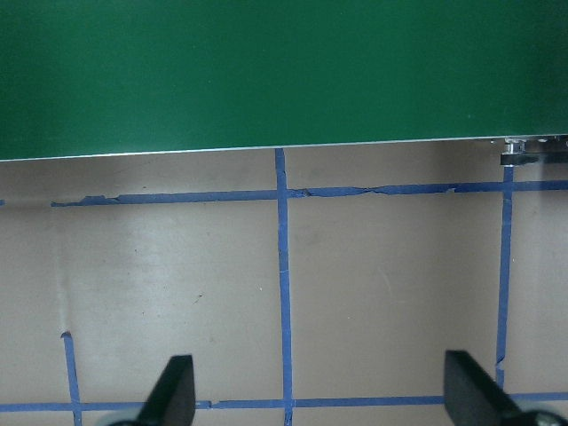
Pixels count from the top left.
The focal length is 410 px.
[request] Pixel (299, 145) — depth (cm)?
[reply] The depth is 35.9cm.
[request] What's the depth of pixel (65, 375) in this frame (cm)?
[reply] Depth: 47.5cm.
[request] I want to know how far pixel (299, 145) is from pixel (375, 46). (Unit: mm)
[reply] Roughly 104mm in a straight line.
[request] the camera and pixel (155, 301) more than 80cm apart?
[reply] no
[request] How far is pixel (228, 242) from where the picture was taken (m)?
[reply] Its depth is about 0.448m.
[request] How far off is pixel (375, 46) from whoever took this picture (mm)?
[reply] 347mm.
